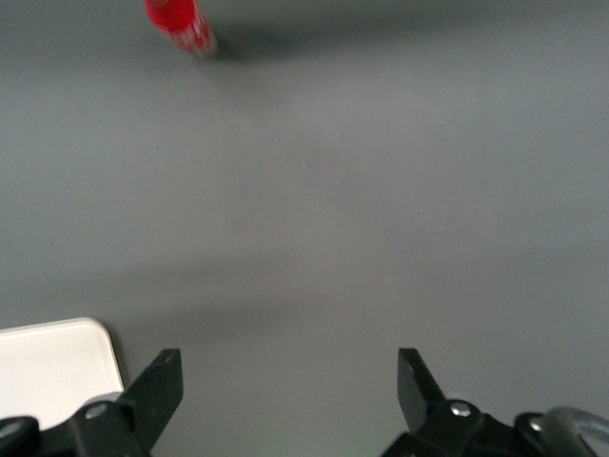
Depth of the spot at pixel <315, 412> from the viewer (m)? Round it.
0.60 meters

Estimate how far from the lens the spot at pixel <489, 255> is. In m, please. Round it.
0.57 meters

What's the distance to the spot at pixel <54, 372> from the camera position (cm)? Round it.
56 centimeters

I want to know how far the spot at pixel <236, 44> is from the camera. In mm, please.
489 millimeters

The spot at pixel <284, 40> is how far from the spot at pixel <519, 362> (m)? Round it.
0.63 meters

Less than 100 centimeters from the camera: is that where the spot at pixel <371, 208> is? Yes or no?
yes

